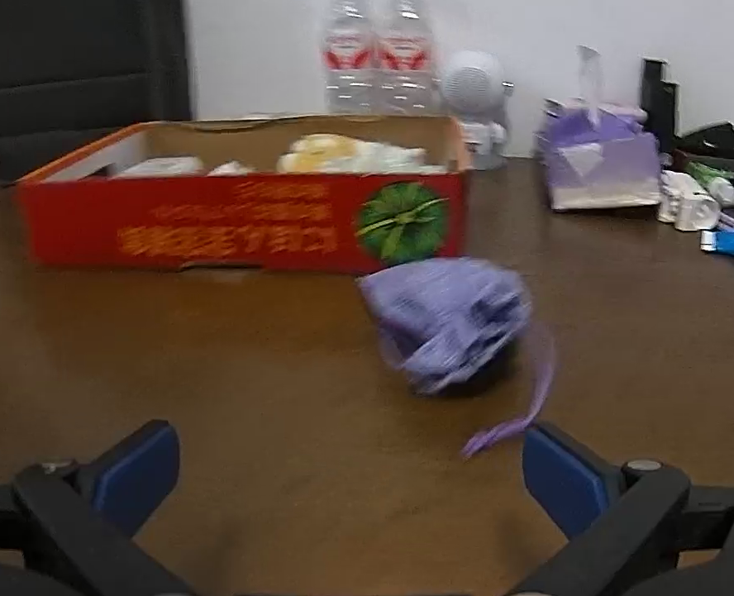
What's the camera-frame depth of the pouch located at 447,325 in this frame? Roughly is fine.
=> 0.28 meters
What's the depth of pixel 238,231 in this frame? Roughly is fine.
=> 0.40 meters
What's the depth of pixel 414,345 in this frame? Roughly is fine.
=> 0.30 meters
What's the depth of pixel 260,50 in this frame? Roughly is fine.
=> 0.71 meters
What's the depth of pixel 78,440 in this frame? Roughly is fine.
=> 0.25 meters
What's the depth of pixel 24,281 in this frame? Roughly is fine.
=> 0.42 meters
